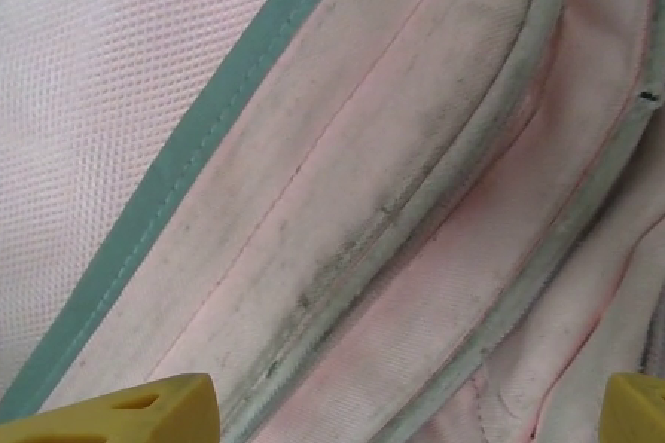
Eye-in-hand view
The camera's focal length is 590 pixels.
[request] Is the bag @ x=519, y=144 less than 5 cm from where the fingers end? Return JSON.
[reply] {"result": false}
